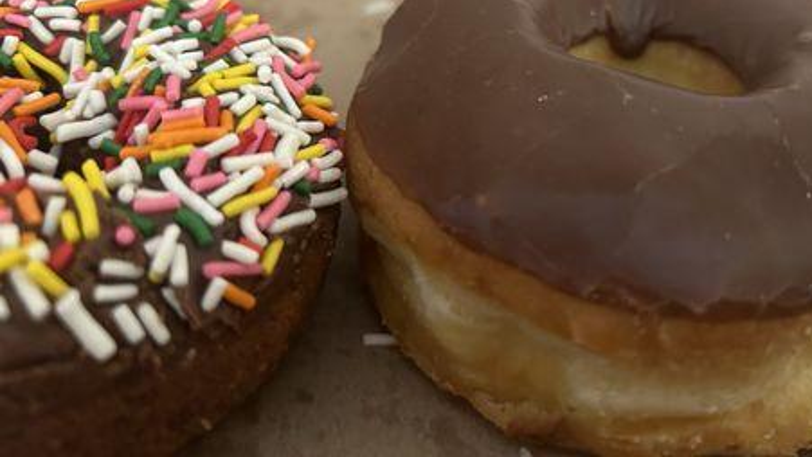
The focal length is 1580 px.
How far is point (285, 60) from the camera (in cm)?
25.9
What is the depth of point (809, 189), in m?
0.22
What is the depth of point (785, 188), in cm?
22.3
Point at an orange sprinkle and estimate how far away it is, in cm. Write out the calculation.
Location: (184, 137)
Edge pixels: (148, 141), (225, 132)
Size in the image = sqrt((225 - 148)^2 + (141 - 132)^2) = 78 px
Real size ≈ 1.1 cm
Depth = focal length * real size / size in the image = 1580 * 1.1 / 78 = 22.3 cm
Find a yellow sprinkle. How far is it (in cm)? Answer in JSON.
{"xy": [83, 206], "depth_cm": 21.5}
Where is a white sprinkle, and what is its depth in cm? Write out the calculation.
Location: (85, 326)
Edge pixels: (60, 297), (108, 358)
Size in the image = sqrt((108 - 60)^2 + (358 - 297)^2) = 78 px
Real size ≈ 1.0 cm
Depth = focal length * real size / size in the image = 1580 * 1.0 / 78 = 20.3 cm
